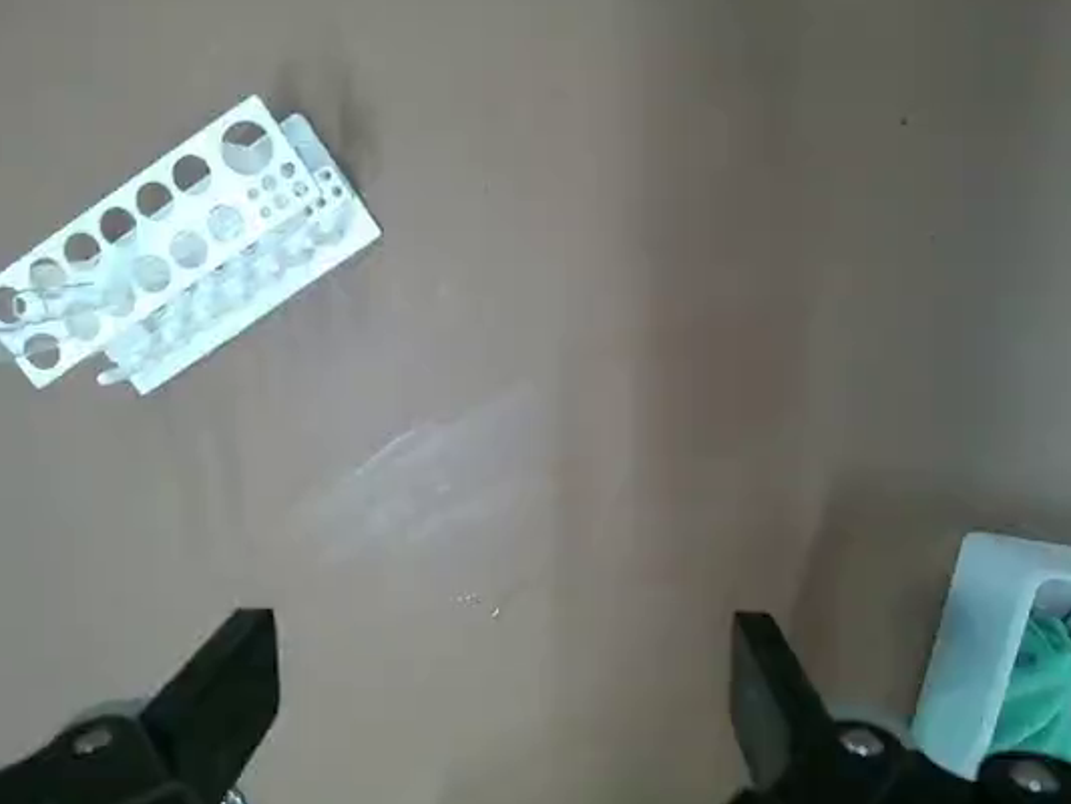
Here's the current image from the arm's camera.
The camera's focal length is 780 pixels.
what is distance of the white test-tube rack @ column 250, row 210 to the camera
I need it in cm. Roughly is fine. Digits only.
46
